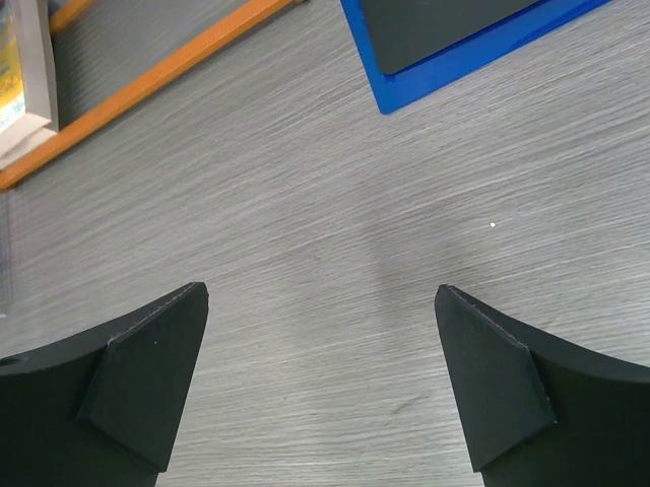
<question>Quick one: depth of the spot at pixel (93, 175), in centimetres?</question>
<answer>The depth is 46.5 cm.</answer>
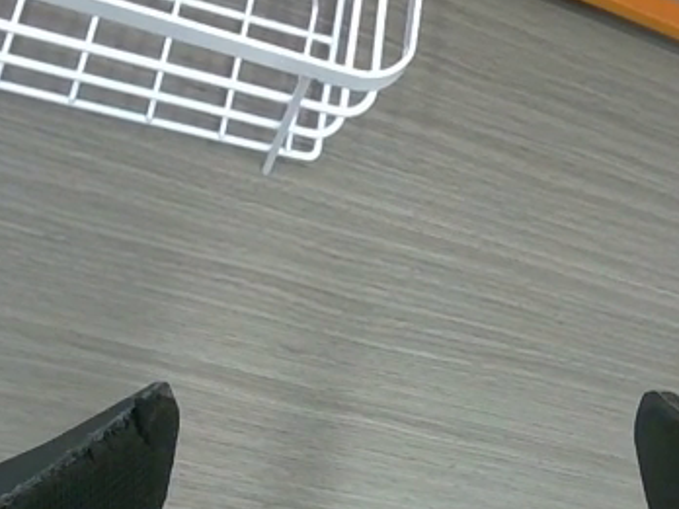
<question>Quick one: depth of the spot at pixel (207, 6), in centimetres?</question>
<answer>The depth is 38.1 cm.</answer>
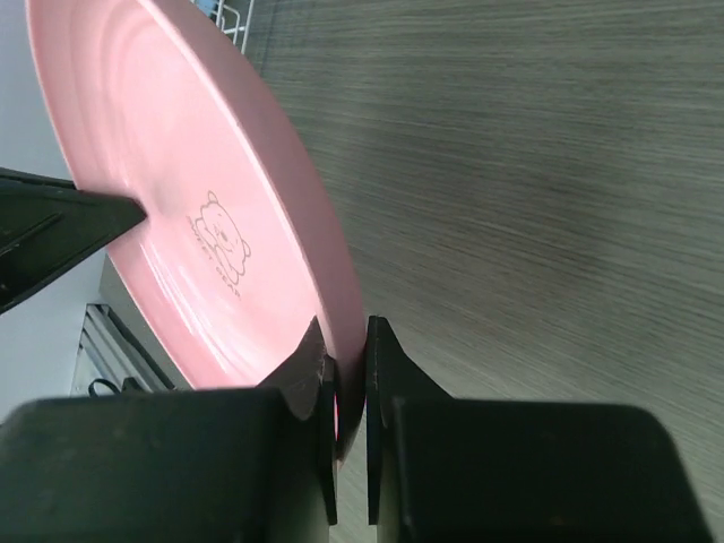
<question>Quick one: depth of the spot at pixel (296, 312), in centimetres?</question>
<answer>The depth is 15.9 cm.</answer>
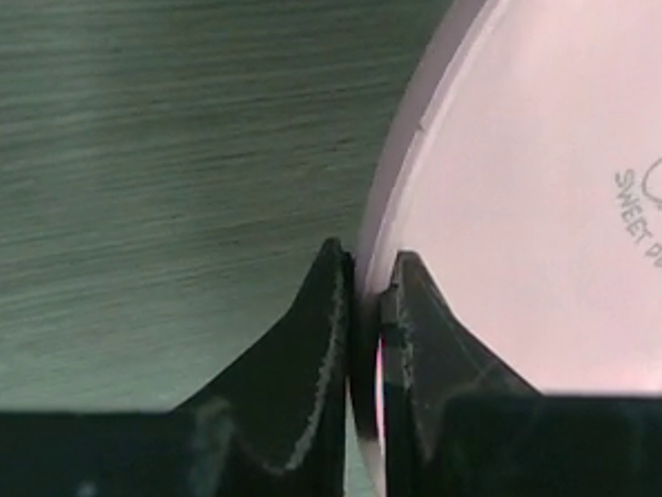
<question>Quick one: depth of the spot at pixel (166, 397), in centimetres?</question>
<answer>The depth is 28.8 cm.</answer>
